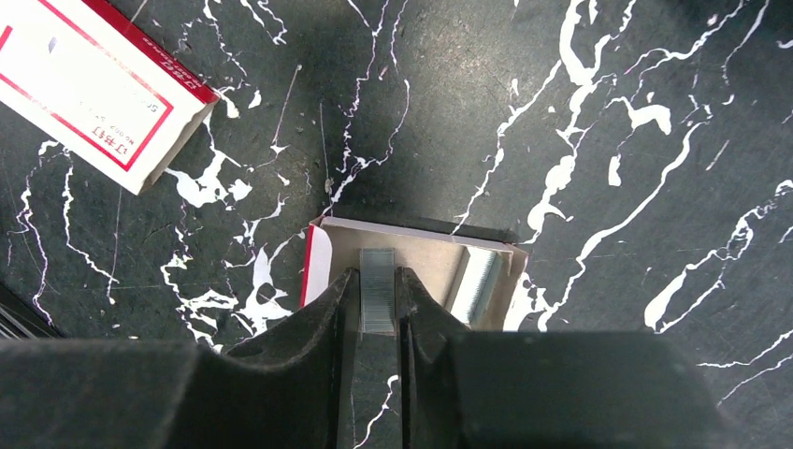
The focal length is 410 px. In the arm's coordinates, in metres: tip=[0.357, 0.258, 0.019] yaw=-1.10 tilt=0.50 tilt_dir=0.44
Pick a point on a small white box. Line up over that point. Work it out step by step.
Small white box: at (92, 81)
Spot straight below the gripper: (375, 276)
Offset right in the picture ~ -0.077 m
Offset up in the picture ~ 0.069 m
Picture right, in the arm's axes = (cos(yaw), sin(yaw)) = (cos(-1.10), sin(-1.10)) = (0.454, -0.891)
Picture up, in the arm's axes = (-sin(yaw), cos(yaw)) = (0.891, 0.454)
Move = offset right * picture right + offset up * picture up = -0.077 * (0.454, -0.891) + 0.069 * (0.891, 0.454) = (0.027, 0.100) m
Target = tip + move = (0.357, 0.258) + (0.027, 0.100) = (0.384, 0.358) m
Length of the move = sqrt(0.027**2 + 0.100**2) = 0.104 m
Lined up before moving (within 0.02 m)? 0.104 >= 0.02, so no
